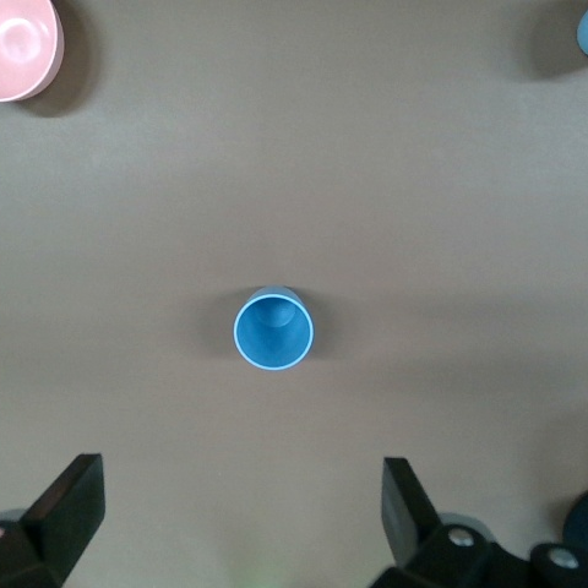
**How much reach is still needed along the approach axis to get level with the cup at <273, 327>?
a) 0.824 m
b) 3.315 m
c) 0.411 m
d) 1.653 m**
c

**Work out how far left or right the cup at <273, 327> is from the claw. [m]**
Right: 0.009 m

